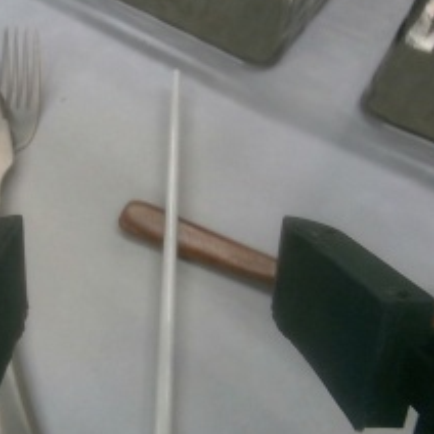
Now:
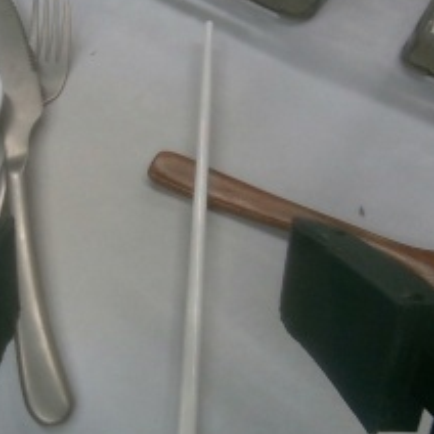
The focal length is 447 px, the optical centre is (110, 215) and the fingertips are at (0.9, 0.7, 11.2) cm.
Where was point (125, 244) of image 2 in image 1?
[98, 295]
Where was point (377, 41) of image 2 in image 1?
[338, 89]
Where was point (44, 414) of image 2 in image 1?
out of view
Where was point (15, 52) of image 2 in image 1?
out of view
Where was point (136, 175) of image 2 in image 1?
[107, 224]
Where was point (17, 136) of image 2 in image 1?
out of view
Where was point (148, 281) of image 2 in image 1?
[120, 332]
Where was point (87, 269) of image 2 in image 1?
[59, 321]
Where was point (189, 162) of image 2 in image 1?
[159, 211]
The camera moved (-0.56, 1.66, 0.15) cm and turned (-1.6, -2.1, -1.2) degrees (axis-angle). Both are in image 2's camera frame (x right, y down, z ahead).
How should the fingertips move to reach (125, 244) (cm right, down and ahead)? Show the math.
Same point in image 1: (98, 295)
Lens distortion: small
Corrected for the turn = (98, 295) rotated by (1.6, 2.1, 1.2) degrees = (113, 282)
Parallax in y = 282 - 244 = 38 px
Pixels from centre = 282 - 215 = 67 px
Depth = (focal length * move down - pixels from centre * move ahead) / parallax = (447 * 1.66 - 67 * 0.15) / 38 = (742.02 - 10.05) / 38 = 731.97 / 38 = 19.3 cm
Right of the camera = (x - centre x) * depth / focal length = (125 - 110) * 19.3 / 447 = 0.6 cm
Down from the camera = (y - centre y) * depth / focal length = (244 - 215) * 19.3 / 447 = 1.3 cm
Offset = (right, down, depth) - fingertips = (0.6, 1.3, 19.3) - (0.9, 0.7, 11.2) = (-0.3, 0.6, 8.1) cm
Between the fingers? no
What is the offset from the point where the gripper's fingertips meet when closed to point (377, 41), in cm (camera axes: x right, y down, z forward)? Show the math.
Same point in image 1: (338, 89)
Lens distortion: small
Corrected for the turn = (338, 89) rotated by (1.6, 2.1, 1.2) degrees = (364, 78)
Parallax in y = 78 - 41 = 37 px
Pixels from centre = 78 - 215 = -137 px
Depth = (focal length * move down - pixels from centre * move ahead) / parallax = (447 * 1.66 - (-137) * 0.15) / 37 = (742.02 - (-20.55)) / 37 = 762.57 / 37 = 20.6 cm
Right of the camera ≈ 12.5 cm
Down from the camera ≈ -8.1 cm
Offset = (right, down, depth) - fingertips = (12.5, -8.1, 20.6) - (0.9, 0.7, 11.2) = (11.6, -8.8, 9.4) cm
Between the fingers? no
